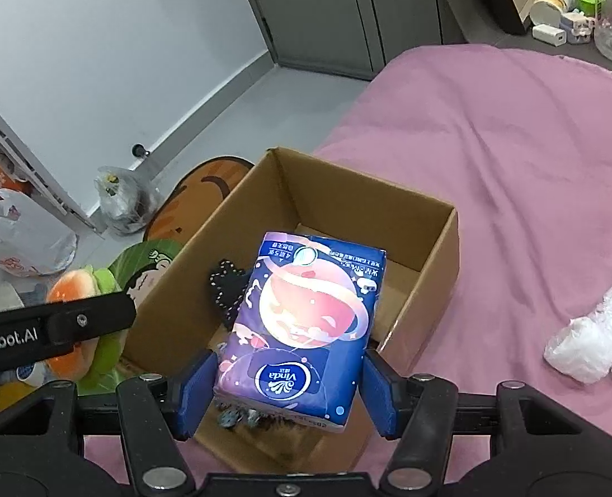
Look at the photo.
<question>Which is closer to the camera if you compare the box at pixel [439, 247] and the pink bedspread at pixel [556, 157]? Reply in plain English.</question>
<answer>Of the box at pixel [439, 247] and the pink bedspread at pixel [556, 157], the one in front from the camera's view is the box.</answer>
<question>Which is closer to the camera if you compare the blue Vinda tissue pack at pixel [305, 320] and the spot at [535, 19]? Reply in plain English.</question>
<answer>Of the blue Vinda tissue pack at pixel [305, 320] and the spot at [535, 19], the one in front from the camera's view is the blue Vinda tissue pack at pixel [305, 320].</answer>
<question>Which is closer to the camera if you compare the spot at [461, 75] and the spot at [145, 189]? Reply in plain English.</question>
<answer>Of the spot at [461, 75] and the spot at [145, 189], the one in front from the camera's view is the spot at [461, 75].</answer>
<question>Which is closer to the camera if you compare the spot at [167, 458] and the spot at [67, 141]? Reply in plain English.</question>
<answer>Of the spot at [167, 458] and the spot at [67, 141], the one in front from the camera's view is the spot at [167, 458].</answer>
